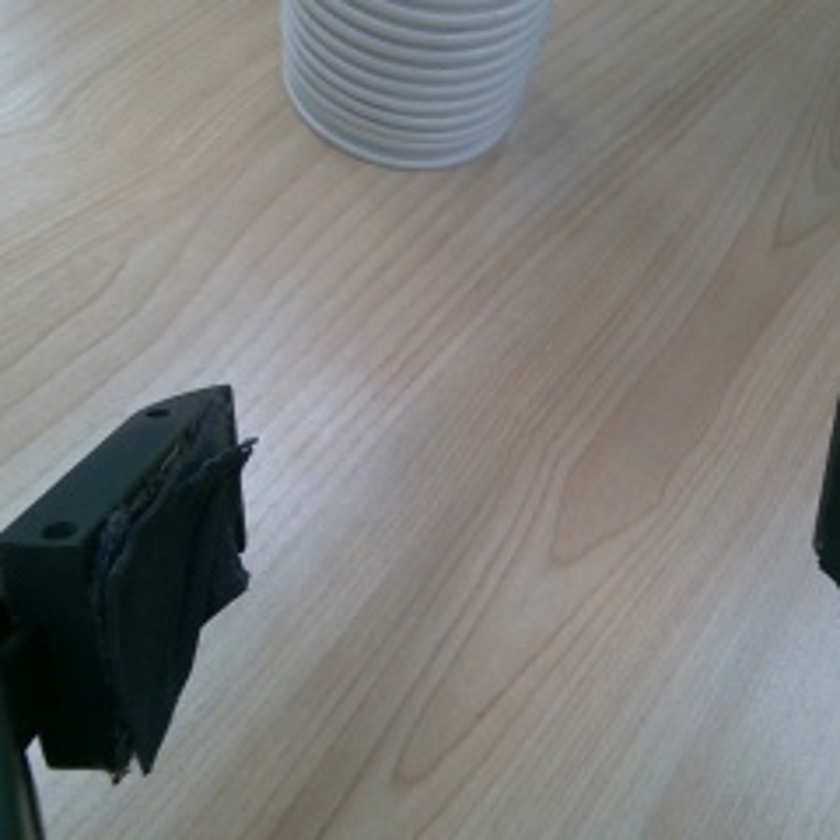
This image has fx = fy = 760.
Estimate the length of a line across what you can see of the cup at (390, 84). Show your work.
Actual span ≈ 6.8 cm
Edges: (285, 84), (526, 84)
Span in the image = 526 − 285 = 241 px
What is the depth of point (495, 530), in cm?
17.9
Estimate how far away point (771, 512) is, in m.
0.20
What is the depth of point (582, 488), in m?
0.19
